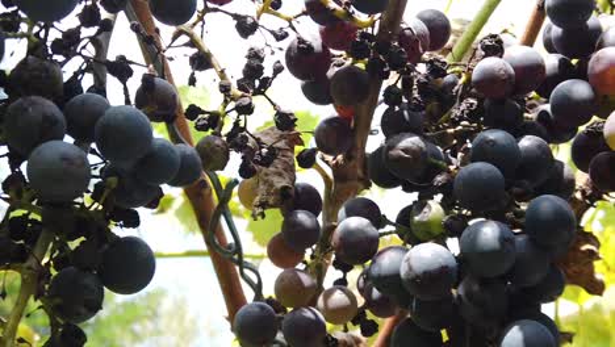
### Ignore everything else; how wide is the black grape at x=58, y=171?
The black grape at x=58, y=171: about 16 mm.

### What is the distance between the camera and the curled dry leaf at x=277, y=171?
Estimated at 444 mm.

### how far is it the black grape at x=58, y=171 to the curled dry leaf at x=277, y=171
Roughly 103 mm.

